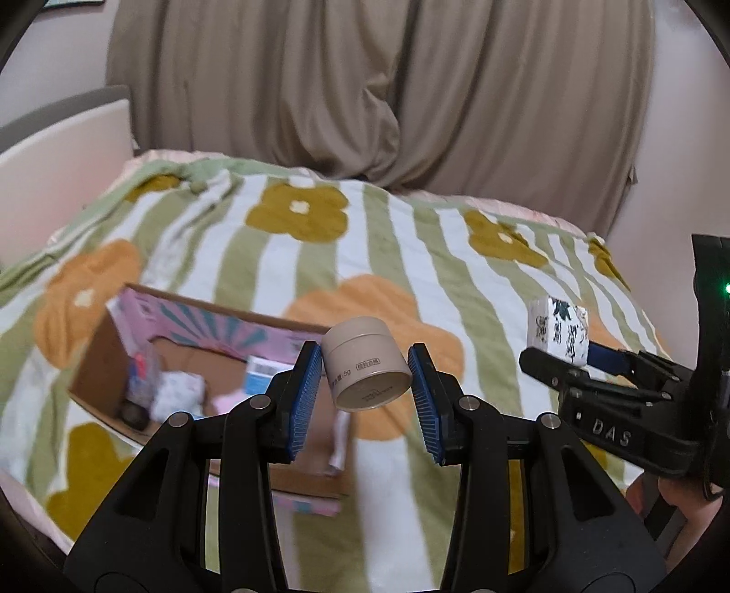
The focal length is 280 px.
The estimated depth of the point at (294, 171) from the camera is 786 millimeters.
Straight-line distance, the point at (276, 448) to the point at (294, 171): 835 millimeters.
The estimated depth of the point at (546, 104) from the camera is 695 millimeters.
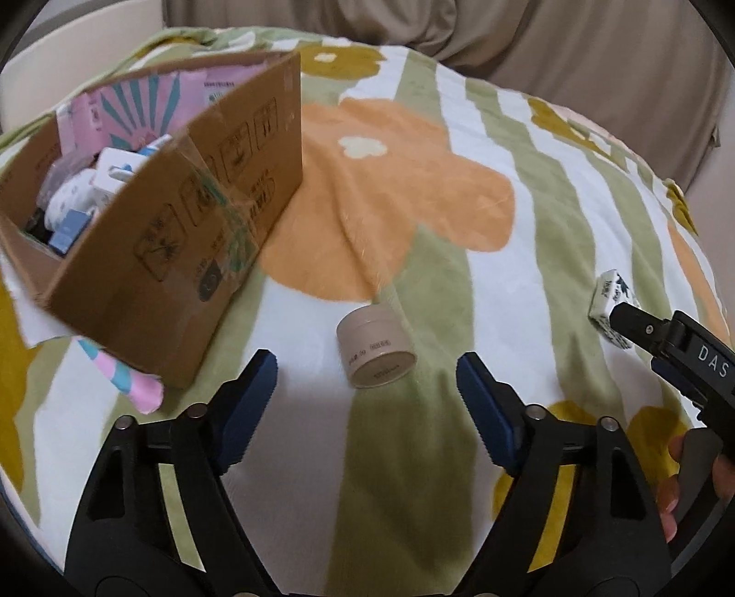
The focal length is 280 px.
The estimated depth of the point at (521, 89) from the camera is 617 millimeters.
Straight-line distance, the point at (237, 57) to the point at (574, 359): 301 millimeters.
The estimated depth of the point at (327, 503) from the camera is 95 millimeters.
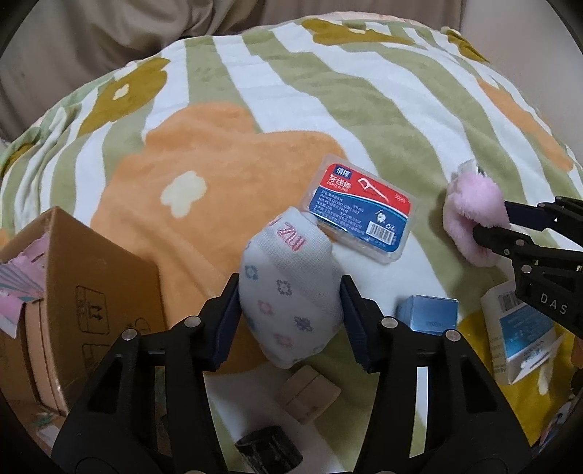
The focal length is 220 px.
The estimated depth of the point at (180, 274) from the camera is 142 millimeters.
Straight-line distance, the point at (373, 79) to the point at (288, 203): 171 millimeters.
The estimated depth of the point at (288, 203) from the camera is 156 millimeters.
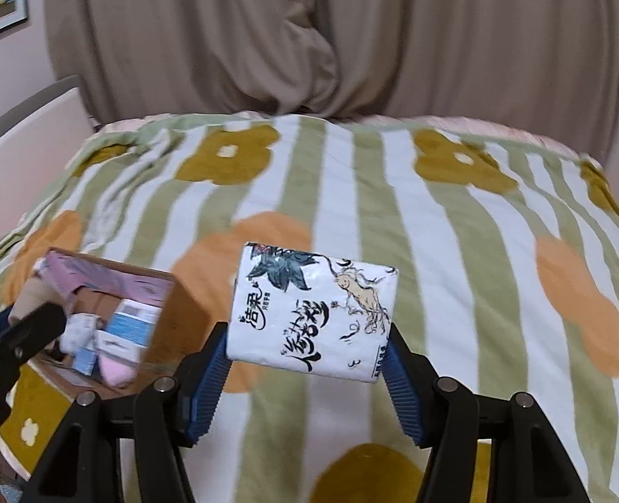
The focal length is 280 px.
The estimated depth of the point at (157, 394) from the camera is 68 millimeters.
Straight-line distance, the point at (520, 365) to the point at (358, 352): 293 millimeters.
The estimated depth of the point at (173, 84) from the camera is 742 millimeters.
